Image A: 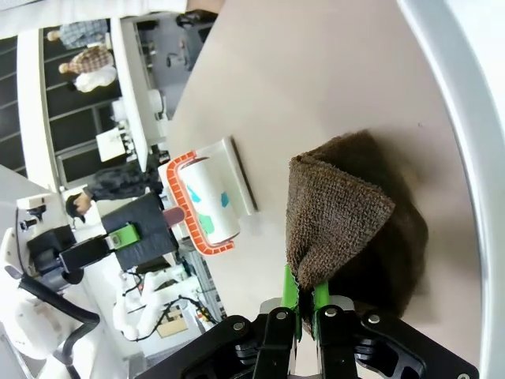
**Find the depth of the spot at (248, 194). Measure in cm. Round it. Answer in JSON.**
{"result_cm": 36}

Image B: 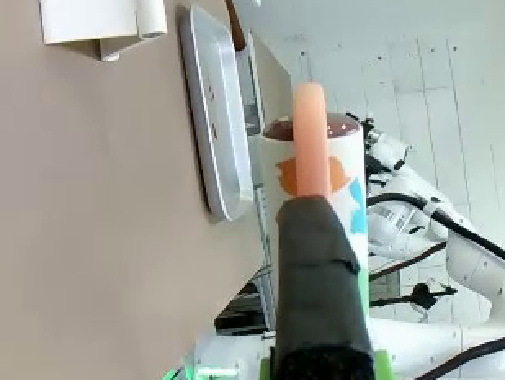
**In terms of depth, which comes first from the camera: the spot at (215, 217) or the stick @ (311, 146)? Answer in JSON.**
{"result": "stick @ (311, 146)"}

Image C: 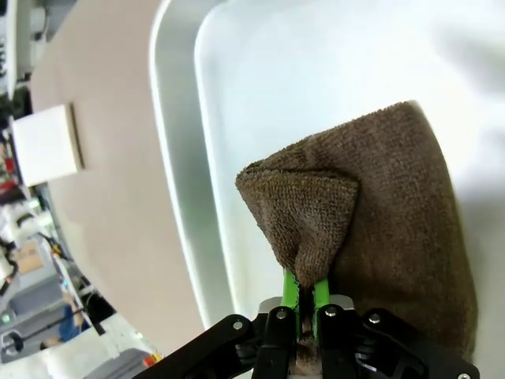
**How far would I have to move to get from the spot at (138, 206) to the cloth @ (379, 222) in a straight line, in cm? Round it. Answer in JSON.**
{"result_cm": 24}

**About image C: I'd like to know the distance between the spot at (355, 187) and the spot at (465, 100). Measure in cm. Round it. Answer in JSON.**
{"result_cm": 6}

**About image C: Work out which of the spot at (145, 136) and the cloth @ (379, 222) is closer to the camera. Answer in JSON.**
{"result": "cloth @ (379, 222)"}

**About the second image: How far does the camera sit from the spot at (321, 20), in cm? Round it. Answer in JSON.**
{"result_cm": 407}

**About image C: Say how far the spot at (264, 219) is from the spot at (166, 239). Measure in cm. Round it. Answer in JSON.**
{"result_cm": 16}

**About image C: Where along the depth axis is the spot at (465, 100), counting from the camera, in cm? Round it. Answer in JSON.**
{"result_cm": 8}

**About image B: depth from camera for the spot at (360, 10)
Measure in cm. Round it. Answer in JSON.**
{"result_cm": 399}

